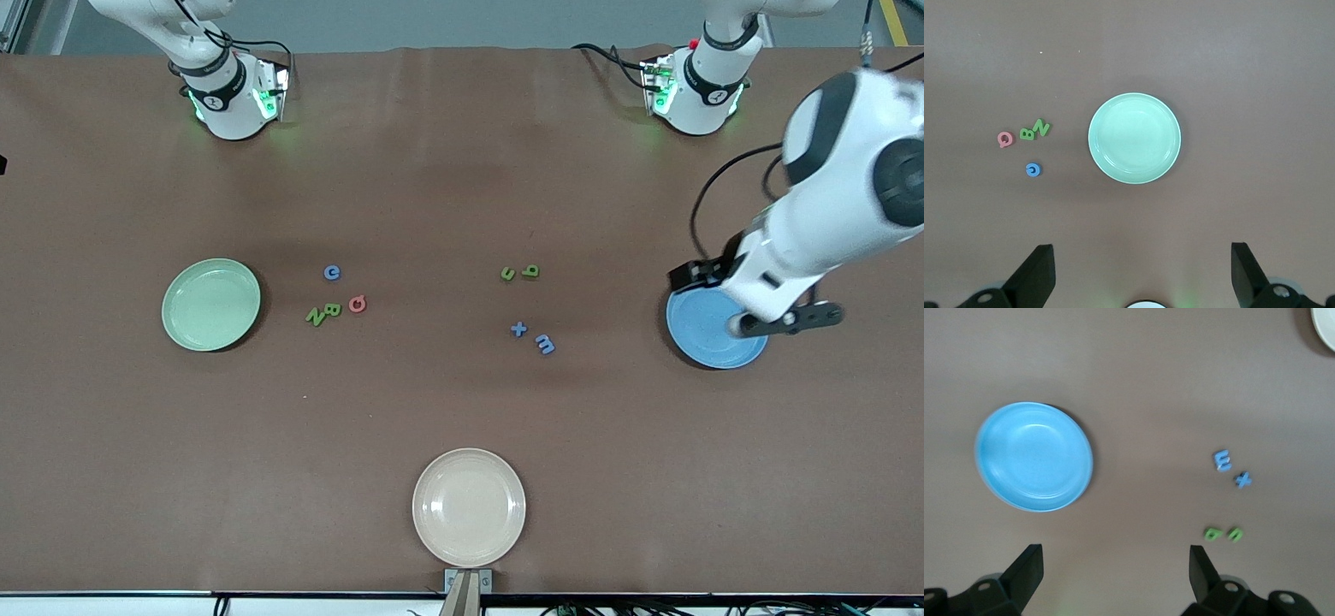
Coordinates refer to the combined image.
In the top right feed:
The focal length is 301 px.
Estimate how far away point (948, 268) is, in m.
0.721
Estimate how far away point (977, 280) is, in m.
0.725
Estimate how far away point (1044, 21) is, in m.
0.625
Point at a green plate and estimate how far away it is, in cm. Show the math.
Pixel: (1135, 138)
Edges: (1088, 138), (1181, 138)
Size in the image = 1181 − 1088 = 93 px
Actual size ≈ 19.9 cm
Distance from the camera = focal length × actual size ÷ size in the image = 301 × 19.9 ÷ 93 = 64.4 cm
